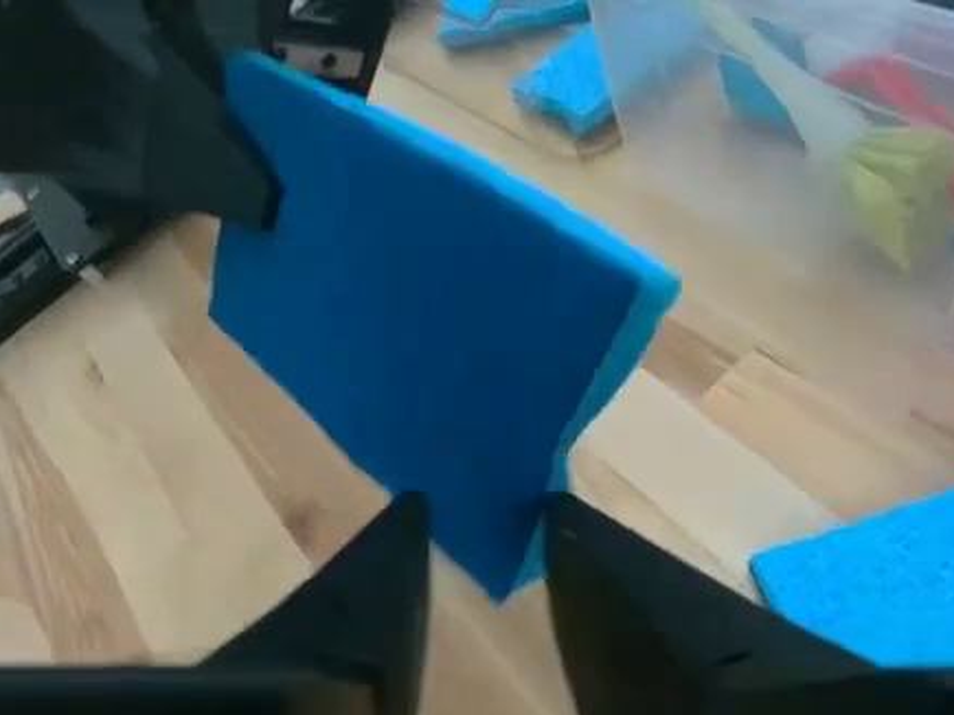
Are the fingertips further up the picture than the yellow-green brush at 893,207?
No
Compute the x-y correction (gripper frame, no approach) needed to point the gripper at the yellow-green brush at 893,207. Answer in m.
0.160 m to the right, then 0.031 m up
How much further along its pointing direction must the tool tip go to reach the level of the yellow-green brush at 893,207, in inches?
Roughly 6.5 in
